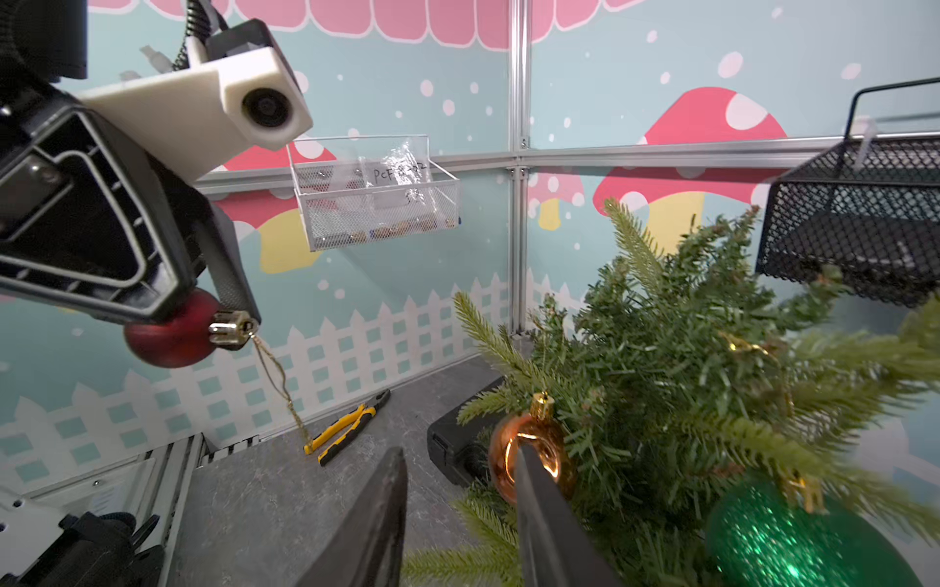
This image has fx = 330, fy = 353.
In this image, is the amber-copper bauble at (533, 429) less than 57 mm from the tips of the fingers? Reply YES or NO.
Answer:
NO.
how much to nudge the hand left or right for the glittery green round bauble at (771, 545)
In mm, please.
Answer:
Probably 111 mm to the right.
Q: Based on the wrist camera image, which vertical direction must the end effector shift to point directly at the glittery green round bauble at (771, 545)?
Answer:
Down, in its own frame.
Determine how far the end effector tips are from the tiny dark red bauble at (171, 345). In mm, please.
Answer:
I'd put it at 106 mm.
How far does the camera sit from the glittery green round bauble at (771, 545), in mm?
Answer:
It's 119 mm away.
